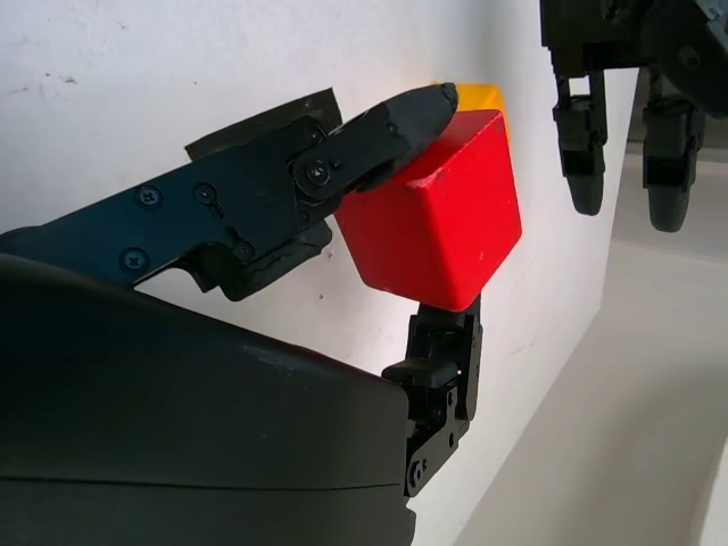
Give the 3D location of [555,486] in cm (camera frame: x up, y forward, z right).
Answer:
(-44.0, 92.0, 37.8)

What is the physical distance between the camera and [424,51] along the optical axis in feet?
0.89

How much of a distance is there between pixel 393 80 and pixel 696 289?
1.31m

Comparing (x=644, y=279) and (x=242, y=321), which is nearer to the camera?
(x=242, y=321)

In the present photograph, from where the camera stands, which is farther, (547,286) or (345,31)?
(547,286)

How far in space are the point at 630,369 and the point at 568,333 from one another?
0.44 m

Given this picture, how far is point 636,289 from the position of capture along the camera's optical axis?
125.4 centimetres

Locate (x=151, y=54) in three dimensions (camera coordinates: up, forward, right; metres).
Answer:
(0.079, 0.158, -0.079)

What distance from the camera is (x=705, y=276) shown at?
4.096 ft

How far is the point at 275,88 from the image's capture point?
0.20m

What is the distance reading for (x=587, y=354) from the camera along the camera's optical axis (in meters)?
1.13

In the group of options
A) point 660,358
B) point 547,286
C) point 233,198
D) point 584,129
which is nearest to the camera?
point 233,198

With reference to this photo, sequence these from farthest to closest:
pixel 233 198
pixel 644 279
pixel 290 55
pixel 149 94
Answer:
1. pixel 644 279
2. pixel 290 55
3. pixel 149 94
4. pixel 233 198

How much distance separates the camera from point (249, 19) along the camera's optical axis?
0.598ft

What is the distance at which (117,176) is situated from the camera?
0.531 ft

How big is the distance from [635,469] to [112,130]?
42.84 inches

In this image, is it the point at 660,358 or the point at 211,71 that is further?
the point at 660,358

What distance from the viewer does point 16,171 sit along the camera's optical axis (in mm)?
138

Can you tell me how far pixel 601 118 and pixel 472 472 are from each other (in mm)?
475

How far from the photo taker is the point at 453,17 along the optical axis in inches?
11.12

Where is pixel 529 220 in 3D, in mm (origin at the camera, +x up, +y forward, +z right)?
(59, 486, 170)

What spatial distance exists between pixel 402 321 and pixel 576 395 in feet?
2.88

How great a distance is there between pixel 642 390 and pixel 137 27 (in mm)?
1183
